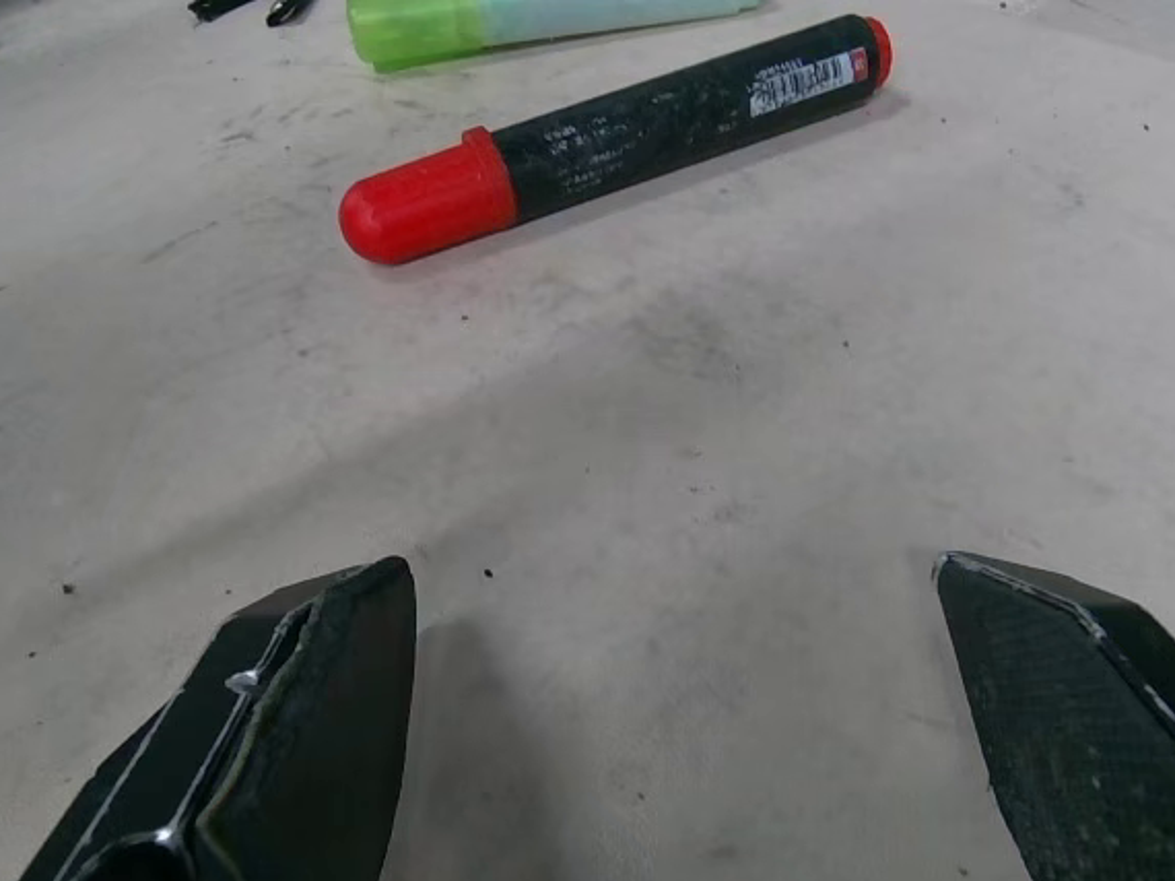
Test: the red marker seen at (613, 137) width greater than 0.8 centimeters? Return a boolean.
true
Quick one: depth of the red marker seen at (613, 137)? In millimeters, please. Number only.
166
